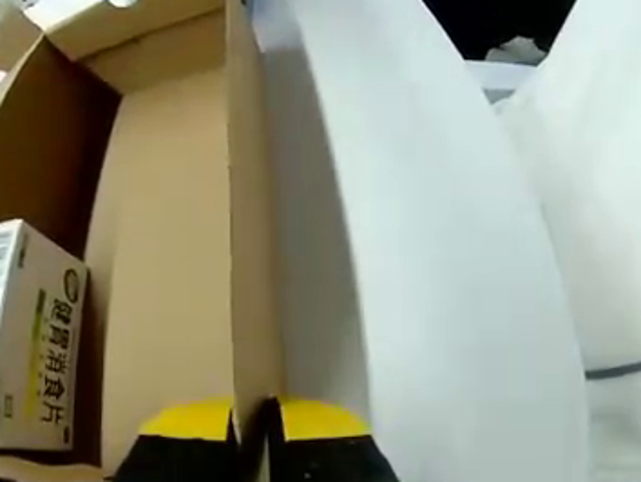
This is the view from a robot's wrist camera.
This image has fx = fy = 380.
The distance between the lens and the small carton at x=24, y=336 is 142 millimetres.
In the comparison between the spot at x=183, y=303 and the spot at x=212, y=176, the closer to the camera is the spot at x=183, y=303.
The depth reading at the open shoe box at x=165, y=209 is 218 millimetres.
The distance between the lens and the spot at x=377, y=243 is 198 millimetres.
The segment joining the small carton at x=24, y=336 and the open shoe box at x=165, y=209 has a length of 113 millimetres.
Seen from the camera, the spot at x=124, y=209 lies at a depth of 224 millimetres.
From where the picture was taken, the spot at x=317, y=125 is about 238 millimetres away.
